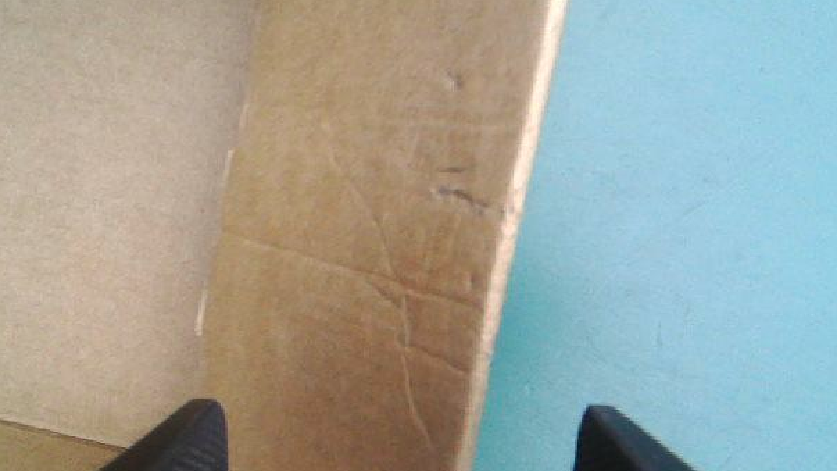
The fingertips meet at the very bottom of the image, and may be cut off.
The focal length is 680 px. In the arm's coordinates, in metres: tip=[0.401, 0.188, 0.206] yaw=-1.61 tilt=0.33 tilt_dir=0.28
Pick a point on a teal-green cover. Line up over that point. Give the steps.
Teal-green cover: pixel (700, 179)
Going straight down, the gripper lands at: (431, 349)
Gap right in the picture ~ 0.085 m
Gap up in the picture ~ 0.059 m
Picture right, in the arm's axes = (cos(yaw), sin(yaw)) = (cos(-1.61), sin(-1.61)) = (-0.039, -0.999)
Picture up, in the arm's axes = (-sin(yaw), cos(yaw)) = (0.999, -0.039)
Move = gap right * picture right + gap up * picture up = 0.085 * (-0.039, -0.999) + 0.059 * (0.999, -0.039) = (0.056, -0.087) m
Target = tip + move = (0.401, 0.188) + (0.056, -0.087) = (0.457, 0.101) m
Distance to move = sqrt(0.056**2 + (-0.087)**2) = 0.103 m
Lined up to begin with (within 0.02 m)? 0.103 >= 0.02, so no
